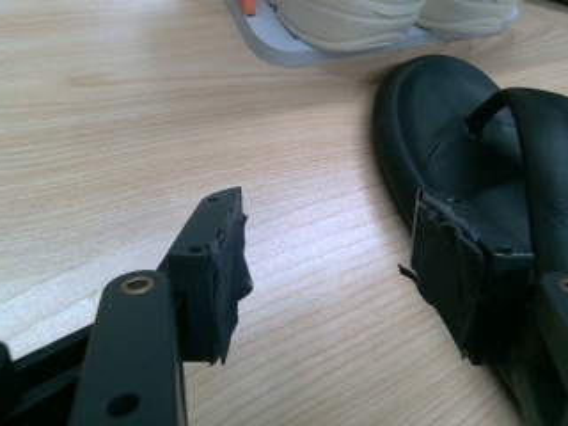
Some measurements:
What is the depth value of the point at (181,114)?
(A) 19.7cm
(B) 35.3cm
A
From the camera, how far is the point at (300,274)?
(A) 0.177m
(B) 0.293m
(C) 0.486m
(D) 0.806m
A
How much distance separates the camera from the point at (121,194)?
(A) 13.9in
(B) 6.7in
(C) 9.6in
B
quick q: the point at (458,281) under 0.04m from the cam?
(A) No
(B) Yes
A
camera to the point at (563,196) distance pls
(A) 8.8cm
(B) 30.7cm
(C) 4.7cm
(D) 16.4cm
D
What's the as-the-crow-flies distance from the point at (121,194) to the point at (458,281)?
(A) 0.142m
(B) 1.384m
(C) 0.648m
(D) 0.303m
A
